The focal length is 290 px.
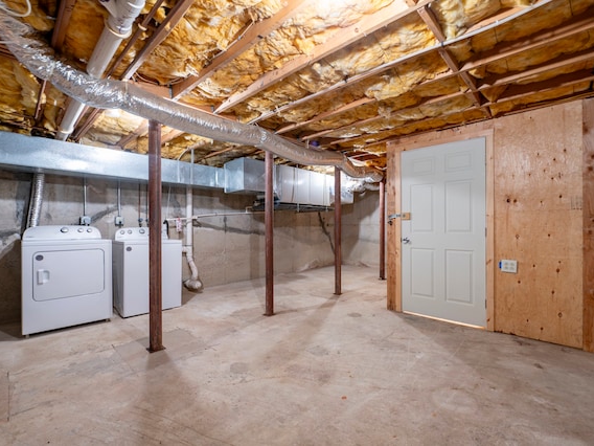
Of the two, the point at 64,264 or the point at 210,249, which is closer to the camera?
the point at 64,264

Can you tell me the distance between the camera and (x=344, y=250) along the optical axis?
7601mm

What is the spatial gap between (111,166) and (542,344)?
4.71 meters

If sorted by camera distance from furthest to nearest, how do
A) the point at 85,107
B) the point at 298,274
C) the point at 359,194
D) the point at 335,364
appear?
the point at 359,194 → the point at 298,274 → the point at 85,107 → the point at 335,364

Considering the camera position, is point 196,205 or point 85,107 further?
point 196,205

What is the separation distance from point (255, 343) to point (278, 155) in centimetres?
202

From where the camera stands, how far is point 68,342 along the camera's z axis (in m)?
2.58

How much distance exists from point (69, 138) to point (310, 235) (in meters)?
4.77

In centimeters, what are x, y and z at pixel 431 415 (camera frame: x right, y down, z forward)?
(74, 106, 157)

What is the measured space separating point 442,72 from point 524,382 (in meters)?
2.26

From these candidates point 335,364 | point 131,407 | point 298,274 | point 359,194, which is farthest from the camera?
point 359,194

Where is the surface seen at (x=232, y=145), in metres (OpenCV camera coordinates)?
(-0.90, -1.09, 3.98)

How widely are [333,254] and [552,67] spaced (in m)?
5.86

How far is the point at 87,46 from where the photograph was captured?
6.05 feet

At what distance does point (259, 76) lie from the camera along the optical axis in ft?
7.54

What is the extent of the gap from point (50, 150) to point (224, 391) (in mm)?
2980

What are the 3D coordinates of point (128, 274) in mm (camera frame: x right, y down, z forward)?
(-1954, 600, 3307)

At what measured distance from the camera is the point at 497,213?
2798 mm

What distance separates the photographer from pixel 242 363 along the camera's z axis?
216cm

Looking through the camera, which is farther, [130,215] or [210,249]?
[210,249]

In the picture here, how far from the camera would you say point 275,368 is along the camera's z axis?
2.09m

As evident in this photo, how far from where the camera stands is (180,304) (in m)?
3.73

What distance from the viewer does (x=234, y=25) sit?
1733 mm
